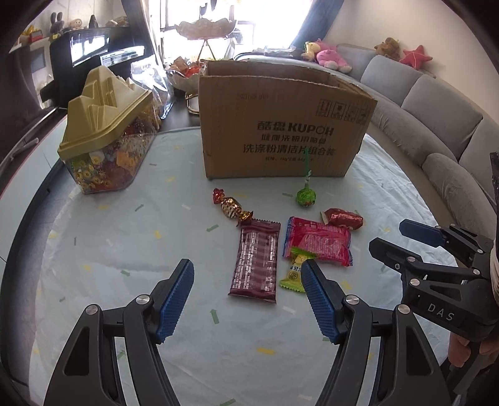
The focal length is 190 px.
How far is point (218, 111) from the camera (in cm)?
19.1
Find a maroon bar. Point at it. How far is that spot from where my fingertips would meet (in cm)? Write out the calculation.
Where the fingertips would meet: pixel (247, 262), depth ≈ 13.1 cm
Maroon bar: pixel (257, 259), depth ≈ 19.2 cm
Ahead = object depth - fingertip depth = 19.2 - 13.1 = 6.1 cm
Right of the fingertips ≈ 1.1 cm
Down from the fingertips ≈ 1.3 cm
Straight-line distance = √(ahead² + right² + down²) = √(6.1² + 1.1² + 1.3²) = 6.3 cm
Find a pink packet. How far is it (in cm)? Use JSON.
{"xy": [318, 245], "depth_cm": 19.8}
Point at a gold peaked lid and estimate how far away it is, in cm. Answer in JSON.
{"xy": [103, 137], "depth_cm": 18.2}
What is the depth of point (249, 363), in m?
0.132
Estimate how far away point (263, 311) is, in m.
0.166
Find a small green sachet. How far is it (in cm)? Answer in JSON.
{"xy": [295, 275], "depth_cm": 18.2}
